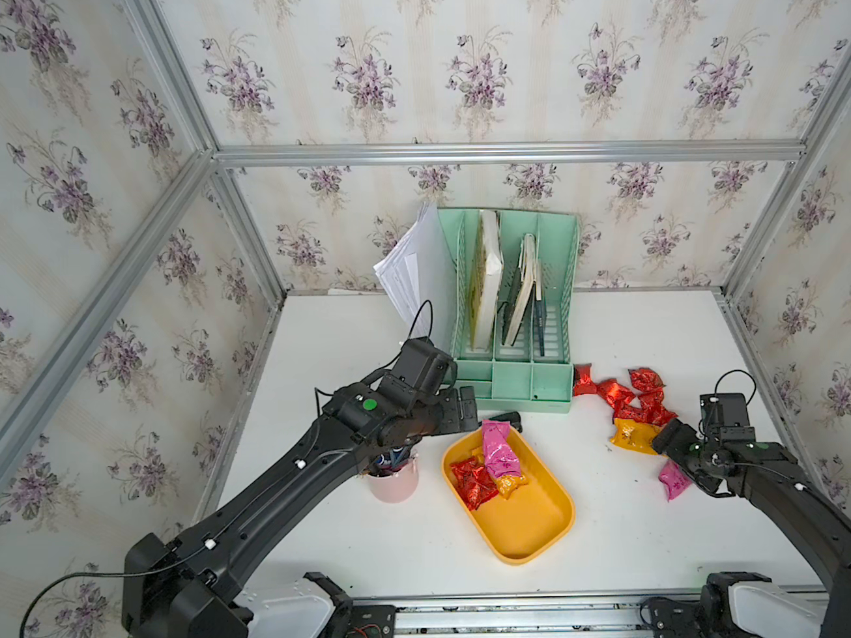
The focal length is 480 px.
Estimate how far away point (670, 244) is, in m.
1.192
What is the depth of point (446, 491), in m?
0.843
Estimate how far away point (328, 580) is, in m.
0.688
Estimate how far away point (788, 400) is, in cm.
107.1
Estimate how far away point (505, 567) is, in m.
0.800
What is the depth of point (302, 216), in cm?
110.3
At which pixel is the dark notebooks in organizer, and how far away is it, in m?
(525, 289), 0.978 m
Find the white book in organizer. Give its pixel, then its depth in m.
(489, 260), 0.909 m
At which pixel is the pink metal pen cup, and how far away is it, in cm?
(393, 485), 88.3 cm
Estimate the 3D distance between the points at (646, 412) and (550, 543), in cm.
34.1
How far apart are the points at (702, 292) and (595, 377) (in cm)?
43.7
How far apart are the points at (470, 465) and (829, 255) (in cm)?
83.0
